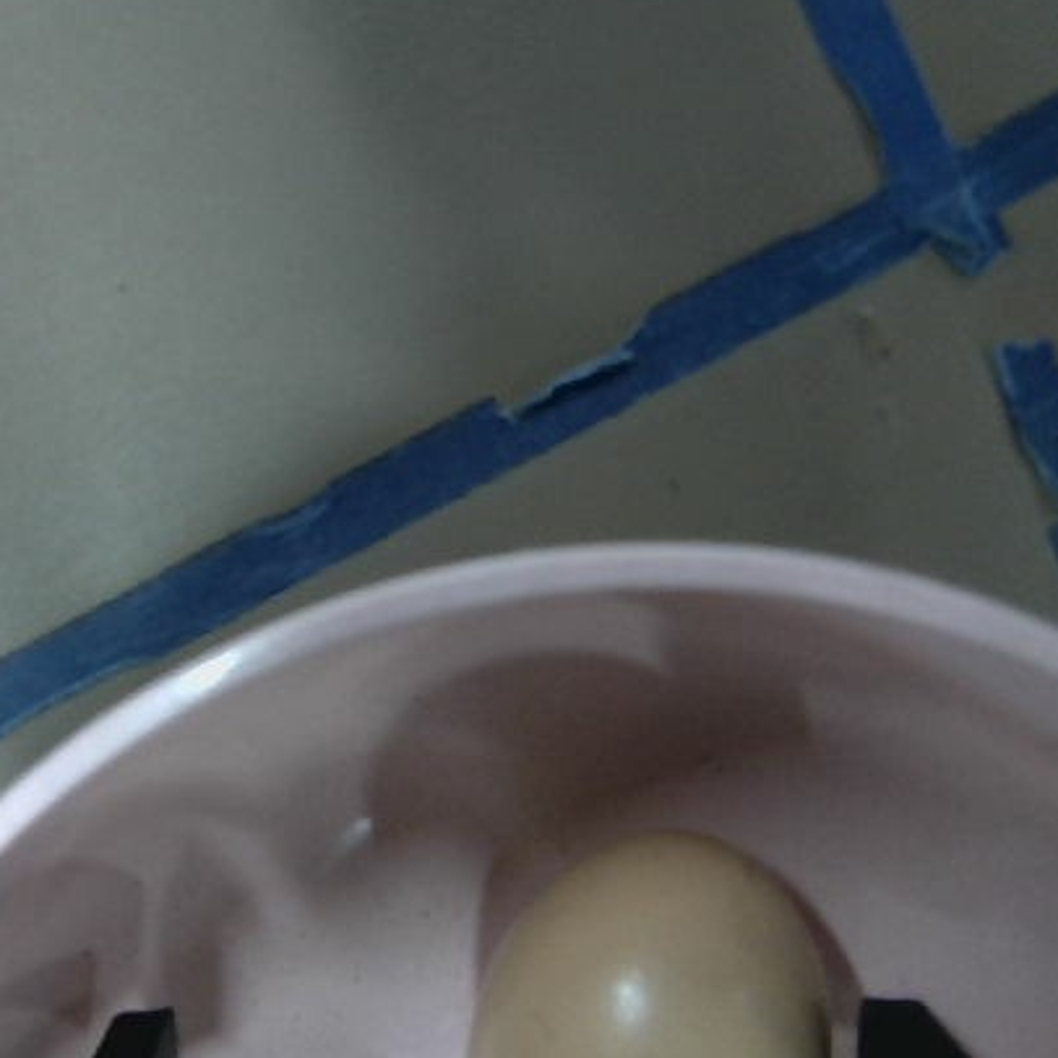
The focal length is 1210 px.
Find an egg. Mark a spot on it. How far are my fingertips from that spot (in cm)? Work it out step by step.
Where the fingertips would meet: at (509, 1046), depth ≈ 16.0 cm
Egg: at (650, 1051), depth ≈ 13.6 cm
Ahead = object depth − fingertip depth = 13.6 − 16.0 = -2.4 cm
Right of the fingertips ≈ 1.4 cm
Down from the fingertips ≈ -0.8 cm
Total distance = √(ahead² + right² + down²) = √((-2.4)² + 1.4² + (-0.8)²) = 2.9 cm
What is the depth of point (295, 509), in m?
0.16
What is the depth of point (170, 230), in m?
0.15
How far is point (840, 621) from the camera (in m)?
0.15
